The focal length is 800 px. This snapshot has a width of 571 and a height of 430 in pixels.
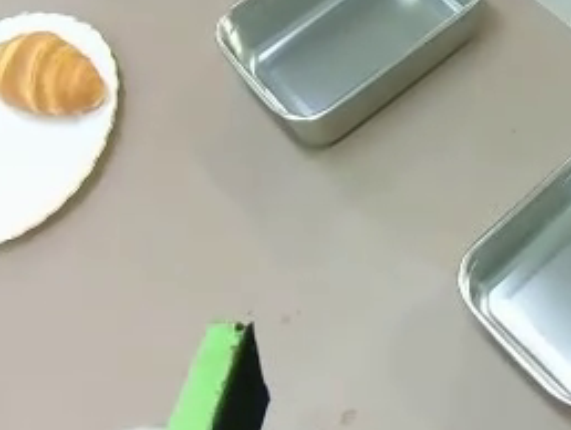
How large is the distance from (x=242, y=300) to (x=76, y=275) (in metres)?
0.135

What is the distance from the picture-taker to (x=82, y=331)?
1.887 feet

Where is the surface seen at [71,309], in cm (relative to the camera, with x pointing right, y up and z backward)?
(-16.1, -7.2, -58.4)

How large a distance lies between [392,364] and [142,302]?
0.607 feet

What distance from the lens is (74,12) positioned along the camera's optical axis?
70.4cm

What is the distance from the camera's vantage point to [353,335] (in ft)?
1.721

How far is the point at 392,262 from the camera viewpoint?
1.763 feet

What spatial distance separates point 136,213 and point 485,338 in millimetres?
274

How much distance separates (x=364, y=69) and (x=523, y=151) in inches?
5.48

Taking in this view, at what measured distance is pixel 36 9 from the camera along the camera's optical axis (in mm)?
717

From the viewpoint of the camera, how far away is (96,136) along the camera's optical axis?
0.622 metres

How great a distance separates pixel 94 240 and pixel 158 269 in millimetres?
62

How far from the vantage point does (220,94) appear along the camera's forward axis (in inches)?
24.65

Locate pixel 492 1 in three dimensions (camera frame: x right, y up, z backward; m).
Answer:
(0.162, 0.168, -0.599)

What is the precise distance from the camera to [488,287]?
0.501 meters

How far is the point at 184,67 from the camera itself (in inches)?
25.46

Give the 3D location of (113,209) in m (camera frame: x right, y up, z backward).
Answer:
(-0.133, 0.002, -0.610)
